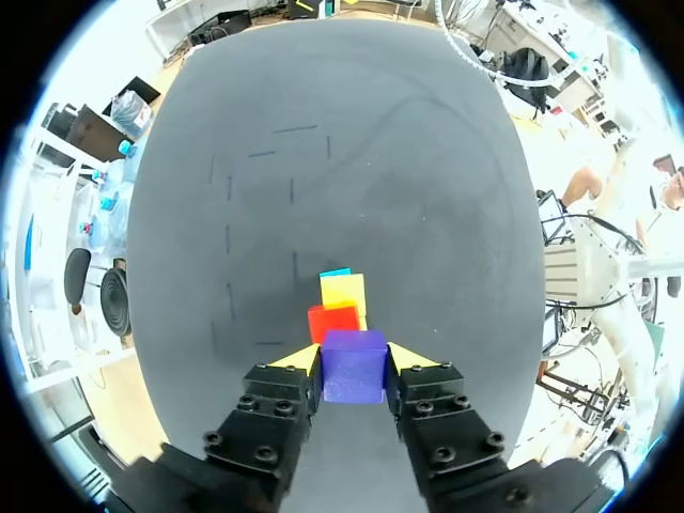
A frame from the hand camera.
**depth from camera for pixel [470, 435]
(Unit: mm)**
45

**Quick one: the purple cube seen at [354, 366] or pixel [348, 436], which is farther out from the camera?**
pixel [348, 436]

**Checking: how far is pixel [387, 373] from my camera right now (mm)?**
93

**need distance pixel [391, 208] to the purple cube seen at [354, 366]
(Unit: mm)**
202

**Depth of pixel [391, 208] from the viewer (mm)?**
257

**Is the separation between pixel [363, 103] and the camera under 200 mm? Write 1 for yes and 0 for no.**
0

